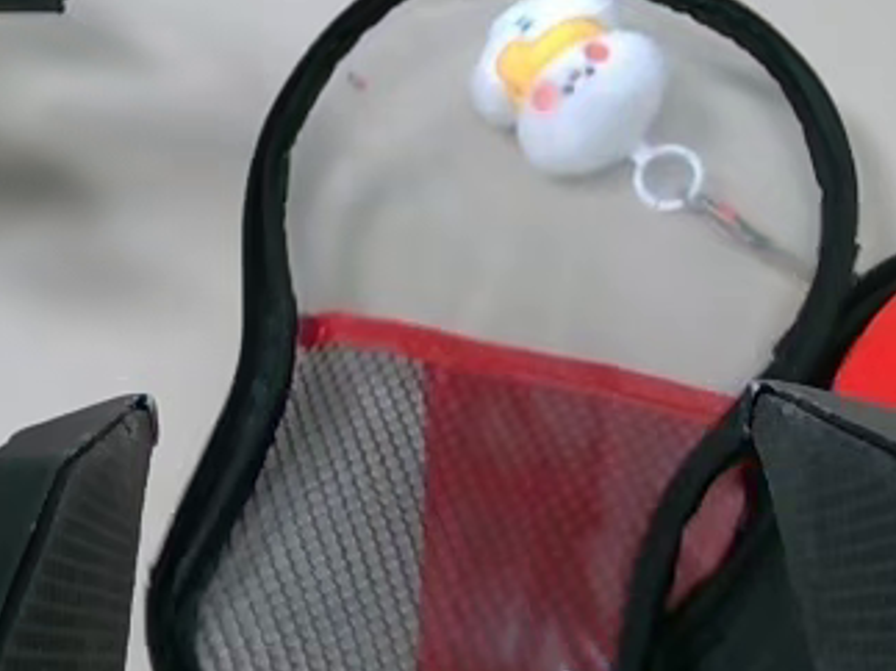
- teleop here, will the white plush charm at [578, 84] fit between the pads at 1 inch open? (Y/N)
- N.
